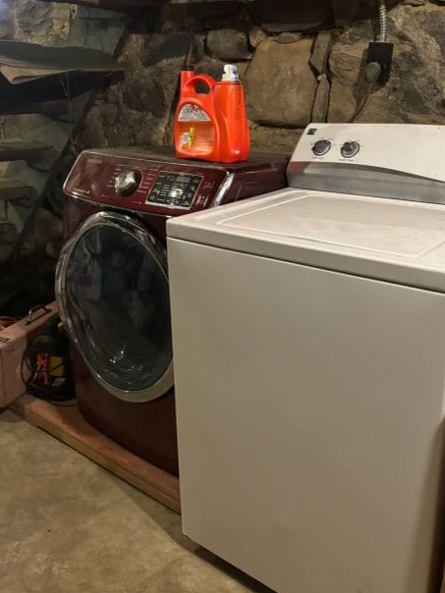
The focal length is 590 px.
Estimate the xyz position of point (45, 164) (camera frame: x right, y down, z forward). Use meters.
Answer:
(-0.75, -0.57, 2.55)

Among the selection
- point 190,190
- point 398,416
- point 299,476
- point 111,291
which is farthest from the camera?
point 111,291

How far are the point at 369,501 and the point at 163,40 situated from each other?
1.80 m

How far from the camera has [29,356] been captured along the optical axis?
84.5 inches

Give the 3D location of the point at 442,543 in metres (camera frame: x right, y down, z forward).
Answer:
(0.41, 0.46, 1.11)

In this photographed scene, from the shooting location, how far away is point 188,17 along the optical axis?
2127 millimetres

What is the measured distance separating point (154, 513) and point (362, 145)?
45.7 inches

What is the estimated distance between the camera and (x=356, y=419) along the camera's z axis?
109cm

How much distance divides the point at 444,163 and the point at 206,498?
97 centimetres

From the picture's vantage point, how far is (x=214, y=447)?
4.50 ft

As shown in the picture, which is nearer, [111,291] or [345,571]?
[345,571]

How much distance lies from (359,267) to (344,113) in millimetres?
994

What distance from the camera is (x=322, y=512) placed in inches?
47.4

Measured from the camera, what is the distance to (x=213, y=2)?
2.03m

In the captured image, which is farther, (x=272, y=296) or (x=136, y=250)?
(x=136, y=250)

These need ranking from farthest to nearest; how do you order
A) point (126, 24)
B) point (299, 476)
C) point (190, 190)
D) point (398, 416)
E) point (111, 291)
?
1. point (126, 24)
2. point (111, 291)
3. point (190, 190)
4. point (299, 476)
5. point (398, 416)

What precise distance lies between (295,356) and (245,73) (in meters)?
1.27

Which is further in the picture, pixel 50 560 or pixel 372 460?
pixel 50 560

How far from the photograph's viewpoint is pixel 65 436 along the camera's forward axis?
1.99 metres

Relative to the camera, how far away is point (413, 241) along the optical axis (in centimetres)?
108

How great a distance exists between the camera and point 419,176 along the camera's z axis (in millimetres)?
1392

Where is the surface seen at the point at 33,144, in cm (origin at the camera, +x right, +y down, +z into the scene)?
(-77, -62, 244)

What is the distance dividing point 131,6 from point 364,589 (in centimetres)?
202
